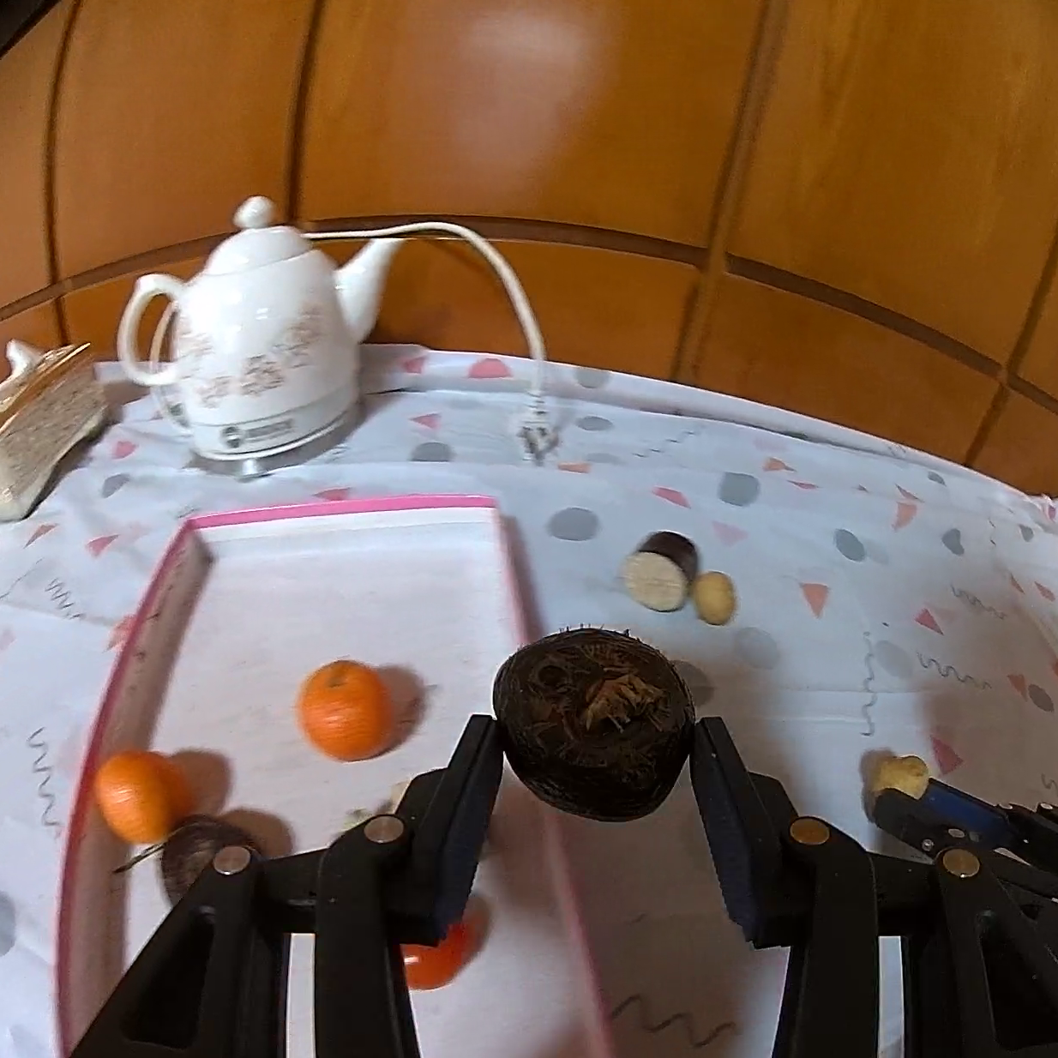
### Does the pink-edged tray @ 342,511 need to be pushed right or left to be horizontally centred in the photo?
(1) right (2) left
1

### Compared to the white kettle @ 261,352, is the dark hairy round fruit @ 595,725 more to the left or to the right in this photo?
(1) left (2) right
2

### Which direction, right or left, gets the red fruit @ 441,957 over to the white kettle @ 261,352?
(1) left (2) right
1

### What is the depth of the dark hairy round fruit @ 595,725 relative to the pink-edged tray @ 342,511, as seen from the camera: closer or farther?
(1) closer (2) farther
1

